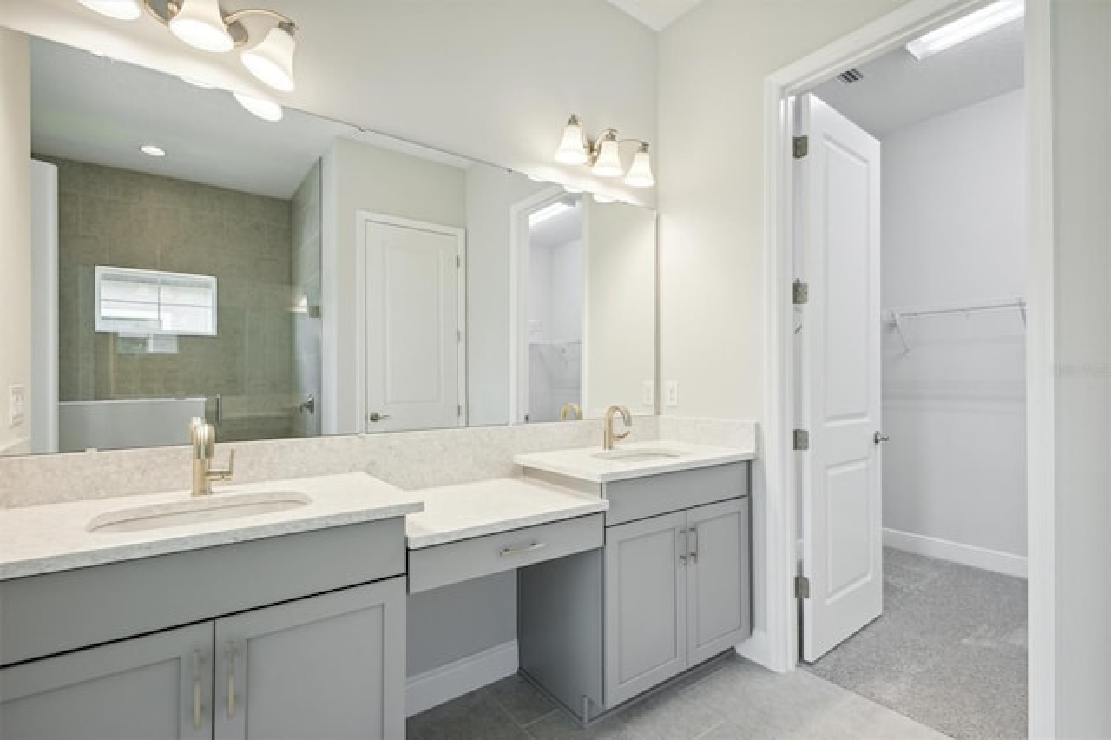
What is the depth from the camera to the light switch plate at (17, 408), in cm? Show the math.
Edges: (16, 385), (16, 426)
Real span across the view ~ 9.9 cm
Span in the image = 426 - 385 = 41 px
Focal length ~ 540 px
Depth = focal length * real span / span in the image = 540 * 9.9 / 41 = 130.4 cm
